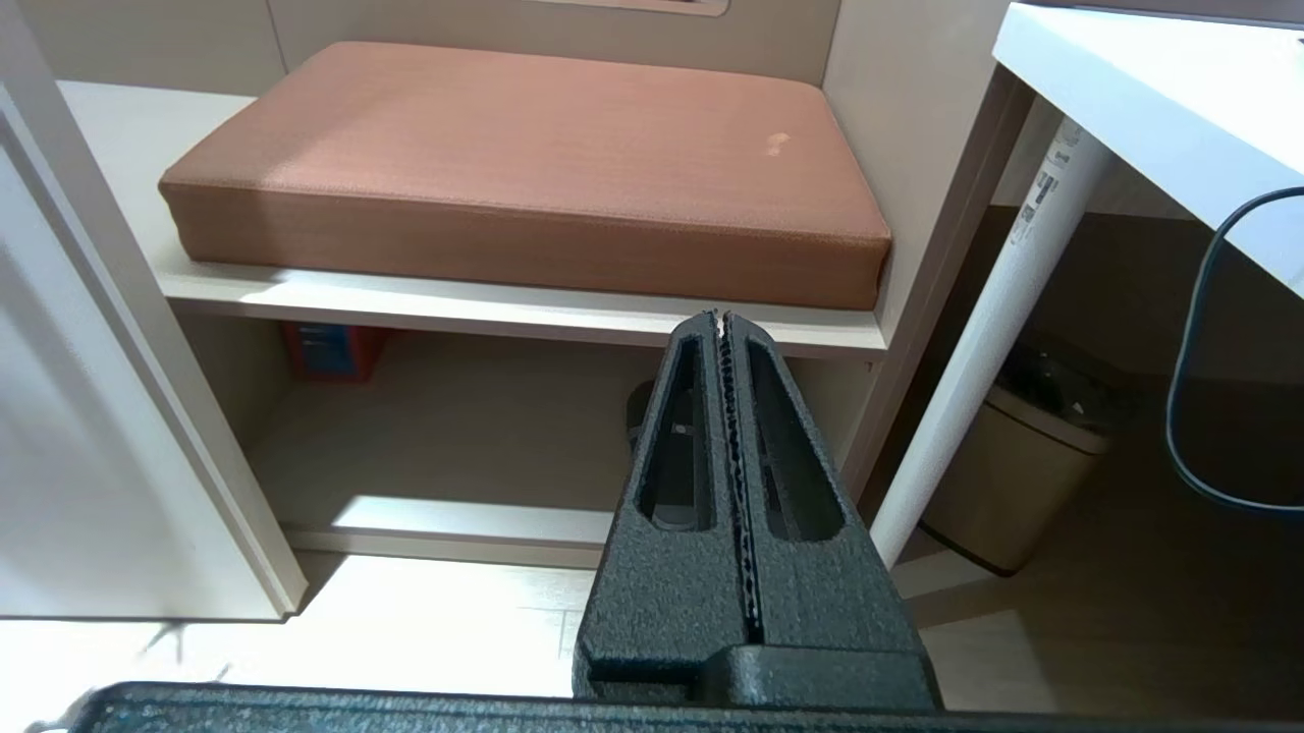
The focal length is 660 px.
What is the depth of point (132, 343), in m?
0.53
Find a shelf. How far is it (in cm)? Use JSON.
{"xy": [510, 312], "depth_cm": 61.8}
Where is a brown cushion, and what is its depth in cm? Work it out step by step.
Location: (530, 152)
Edges: (198, 144), (872, 196)
Span in the image = √((872 − 198)² + (196 − 144)²) = 676 px
True span ≈ 65.9 cm
Depth = focal length × true span / span in the image = 660 × 65.9 / 676 = 64.3 cm
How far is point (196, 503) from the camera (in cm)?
65.0
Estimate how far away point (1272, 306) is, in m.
1.18
